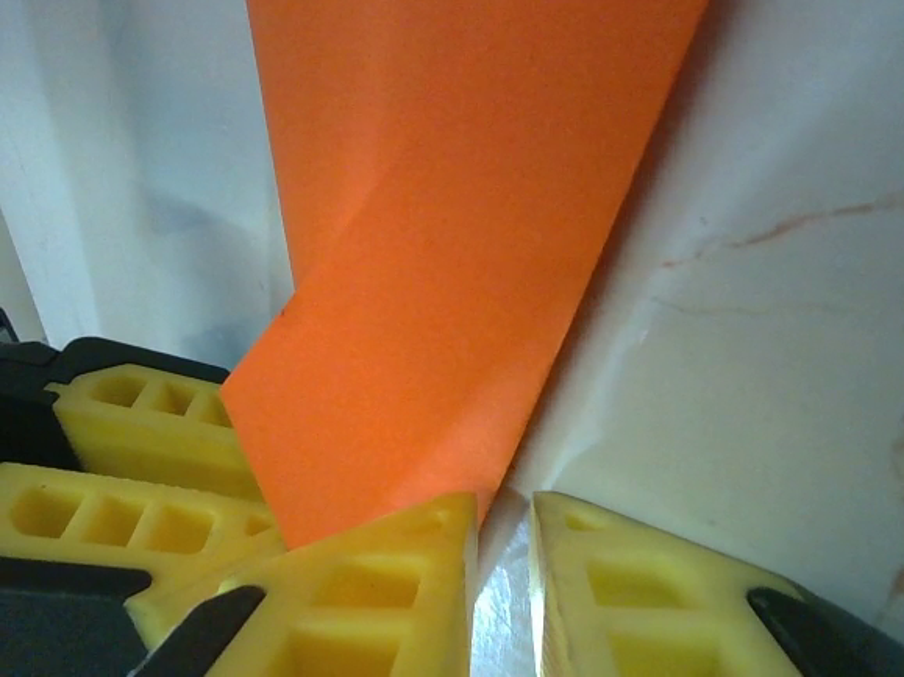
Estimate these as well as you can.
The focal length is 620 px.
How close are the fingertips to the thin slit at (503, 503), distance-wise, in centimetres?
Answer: 0.5 centimeters
